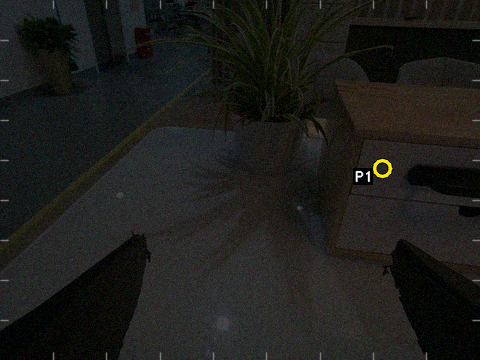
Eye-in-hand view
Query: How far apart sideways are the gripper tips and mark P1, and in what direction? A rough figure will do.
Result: Best guess: 170 mm to the right.
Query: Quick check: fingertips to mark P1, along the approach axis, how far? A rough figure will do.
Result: That'd be 253 mm.
